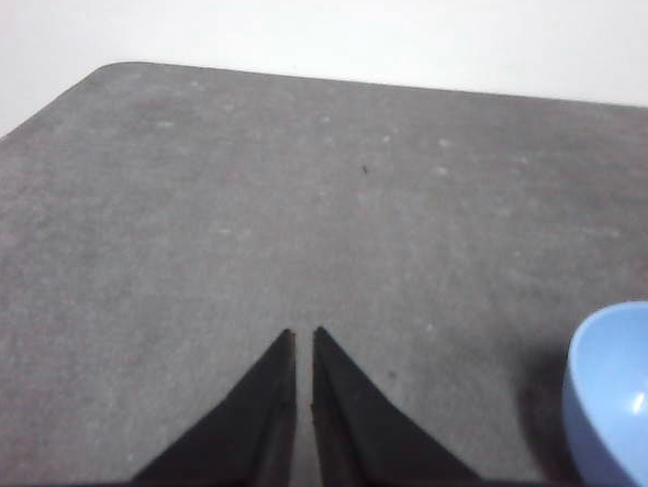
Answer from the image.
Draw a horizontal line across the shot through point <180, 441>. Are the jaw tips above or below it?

In the shot, the jaw tips are above point <180, 441>.

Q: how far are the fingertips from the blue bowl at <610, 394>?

That's about 20.2 centimetres.

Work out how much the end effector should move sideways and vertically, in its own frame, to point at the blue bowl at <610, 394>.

Shift 15.0 centimetres to the right and 9.4 centimetres down.

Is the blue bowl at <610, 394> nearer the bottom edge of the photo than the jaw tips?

Yes.

